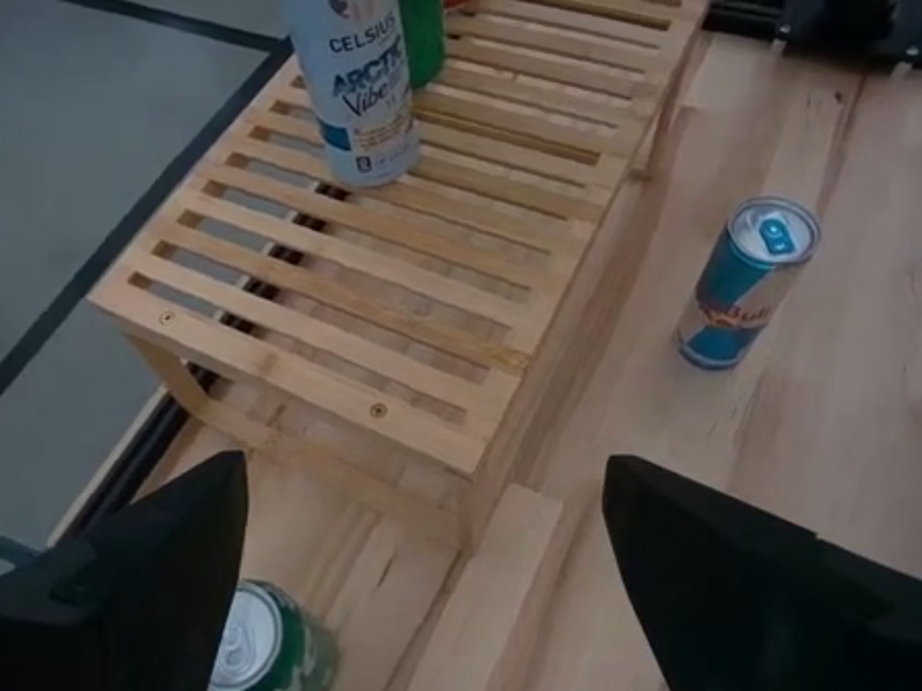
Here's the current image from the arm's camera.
Tell me if the white can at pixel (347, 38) is further right than the fingers. Return a boolean. Answer: False
how far away is the white can from the camera in this shot
(in centimeters) Tell me briefly. Answer: Approximately 31.4 cm.
